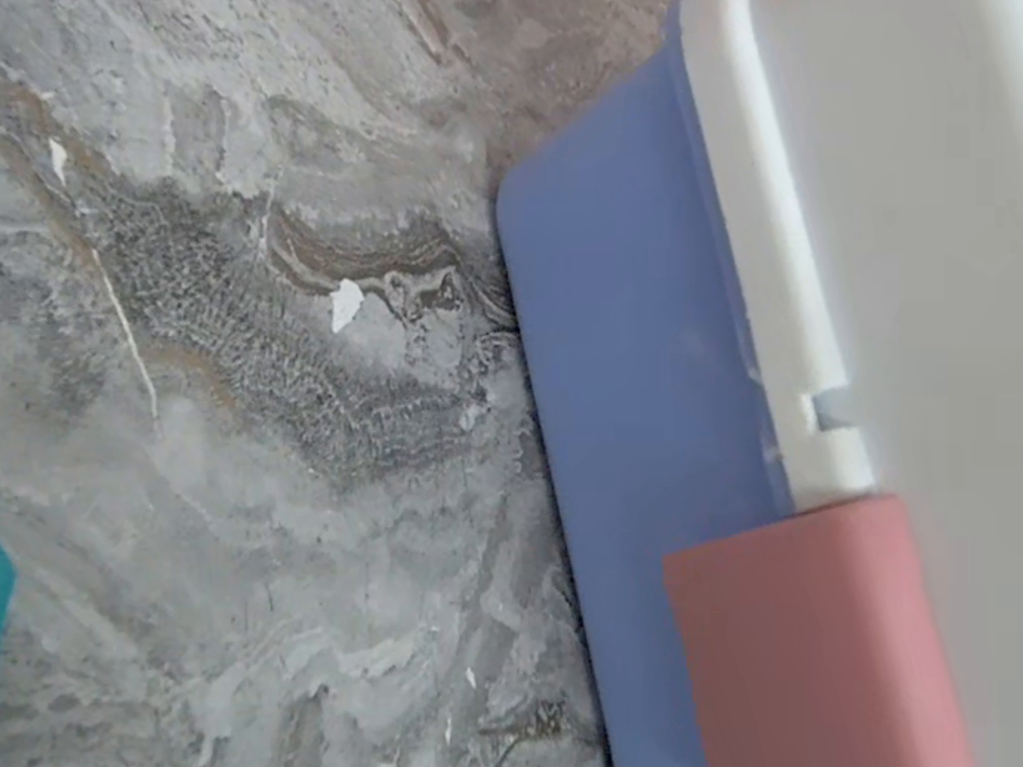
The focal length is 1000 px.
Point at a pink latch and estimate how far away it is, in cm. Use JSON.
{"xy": [832, 726], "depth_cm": 17.5}
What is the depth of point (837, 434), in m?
0.180
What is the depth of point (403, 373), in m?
0.223
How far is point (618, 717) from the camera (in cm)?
22.6
